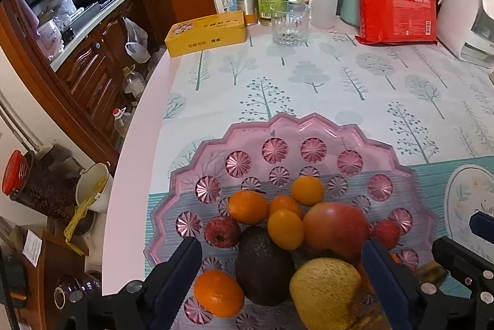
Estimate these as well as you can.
The depth at the small orange is 16.4 centimetres.
Given the table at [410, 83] and the dark avocado, the farther one from the lens is the table.
Weighing the big red apple against the yellow pear for camera distance, the nearer is the yellow pear.
A gripper closing on the yellow-orange citrus needs an opening of about 3.5 centimetres.
